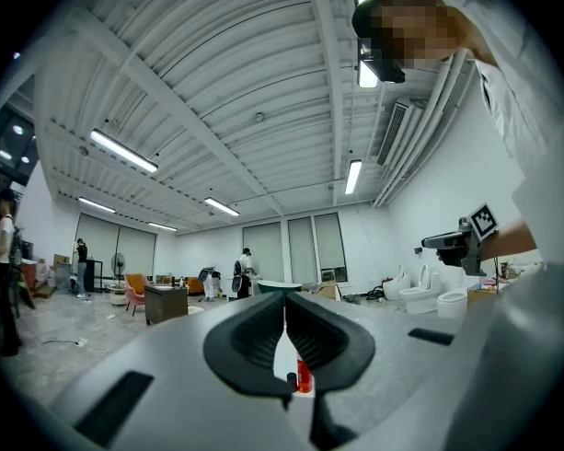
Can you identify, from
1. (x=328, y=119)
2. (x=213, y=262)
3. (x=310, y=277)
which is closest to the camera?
(x=328, y=119)

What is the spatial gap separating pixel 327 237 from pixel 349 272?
124.9cm

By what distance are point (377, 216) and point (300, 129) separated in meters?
3.495

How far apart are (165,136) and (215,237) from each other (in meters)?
4.455

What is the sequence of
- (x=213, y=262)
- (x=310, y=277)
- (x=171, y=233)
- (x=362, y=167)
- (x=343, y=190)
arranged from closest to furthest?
(x=362, y=167), (x=343, y=190), (x=310, y=277), (x=213, y=262), (x=171, y=233)

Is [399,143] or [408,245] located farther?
[408,245]

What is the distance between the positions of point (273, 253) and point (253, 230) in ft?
3.883

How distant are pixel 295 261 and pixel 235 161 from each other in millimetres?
3392

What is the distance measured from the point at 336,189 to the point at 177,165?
3.442 m

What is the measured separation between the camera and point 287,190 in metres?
3.234

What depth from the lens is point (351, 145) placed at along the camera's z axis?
207.8cm

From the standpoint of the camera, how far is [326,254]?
13.562 ft

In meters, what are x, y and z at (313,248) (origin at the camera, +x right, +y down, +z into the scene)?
(0.991, 0.717, 4.324)

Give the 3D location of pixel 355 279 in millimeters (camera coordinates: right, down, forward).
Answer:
(2127, 1562, 3609)

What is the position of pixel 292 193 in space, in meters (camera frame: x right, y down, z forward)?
(0.270, -0.852, 3.667)

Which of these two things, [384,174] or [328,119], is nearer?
[328,119]

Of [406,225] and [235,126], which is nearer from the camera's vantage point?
[235,126]

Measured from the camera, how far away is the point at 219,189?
10.402ft

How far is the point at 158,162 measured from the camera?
1.957 meters

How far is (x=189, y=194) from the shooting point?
10.493 ft

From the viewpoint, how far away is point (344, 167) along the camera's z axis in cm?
264.0

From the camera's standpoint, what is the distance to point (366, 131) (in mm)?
1752

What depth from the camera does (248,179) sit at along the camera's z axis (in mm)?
2704
